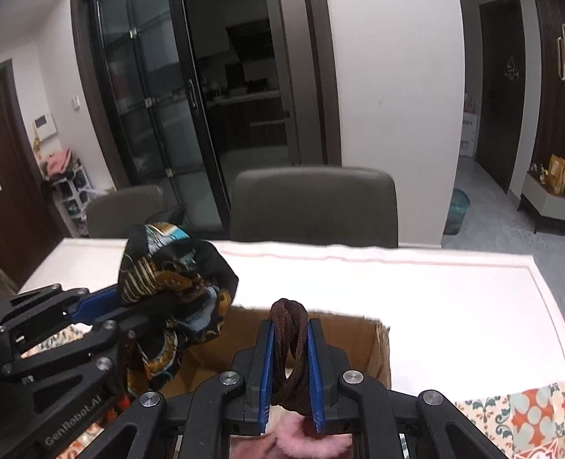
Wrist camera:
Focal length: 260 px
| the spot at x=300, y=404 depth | 9.7 centimeters |
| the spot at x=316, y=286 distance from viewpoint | 42.5 centimeters |
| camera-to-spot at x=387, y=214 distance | 51.2 centimeters |
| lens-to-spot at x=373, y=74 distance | 94.9 centimeters |
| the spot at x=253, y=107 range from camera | 301.4 centimeters |
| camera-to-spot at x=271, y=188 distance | 57.3 centimeters |
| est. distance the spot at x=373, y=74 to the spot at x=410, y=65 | 17.4 centimeters |
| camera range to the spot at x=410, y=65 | 87.3 centimeters |
